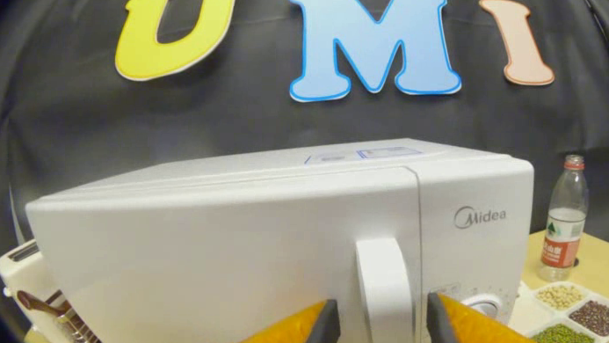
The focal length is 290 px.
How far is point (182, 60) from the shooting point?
1.673 feet

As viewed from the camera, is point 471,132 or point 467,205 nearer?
point 467,205

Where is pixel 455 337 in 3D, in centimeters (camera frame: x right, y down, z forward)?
(5.7, 7.9, 8.4)

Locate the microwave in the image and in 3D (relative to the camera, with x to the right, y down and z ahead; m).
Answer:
(286, 247), at (-0.010, 0.044, 0.141)

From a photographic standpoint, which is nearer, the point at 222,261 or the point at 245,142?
the point at 222,261

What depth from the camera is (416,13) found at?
495mm

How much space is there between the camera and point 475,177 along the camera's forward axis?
0.415 feet

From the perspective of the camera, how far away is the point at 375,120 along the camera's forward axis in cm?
52.8

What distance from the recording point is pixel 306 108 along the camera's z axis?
531 mm

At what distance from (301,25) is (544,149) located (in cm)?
65.0

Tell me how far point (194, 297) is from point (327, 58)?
1.663ft

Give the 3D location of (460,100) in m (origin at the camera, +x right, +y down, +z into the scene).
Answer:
(0.324, -0.176, 0.512)

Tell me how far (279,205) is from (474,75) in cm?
58.9

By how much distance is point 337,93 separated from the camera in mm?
523

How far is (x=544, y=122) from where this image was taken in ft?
1.60

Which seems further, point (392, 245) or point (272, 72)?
point (272, 72)

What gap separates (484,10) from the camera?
48.6 centimetres

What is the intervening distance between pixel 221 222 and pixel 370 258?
79 millimetres
